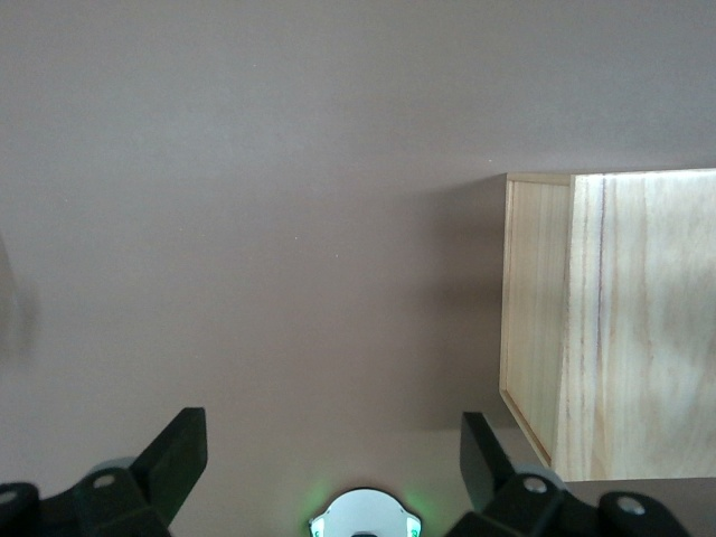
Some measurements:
> The wooden box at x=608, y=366, relative to the gripper: left side or right side? Answer in a sentence.
With respect to the fingers, the wooden box is located on the right.
> What forward distance along the gripper's pointing direction separates the fingertips from the wooden box? Answer in a sentence.
Along the gripper's pointing direction, the wooden box lies ahead of the fingertips by 11.3 in.
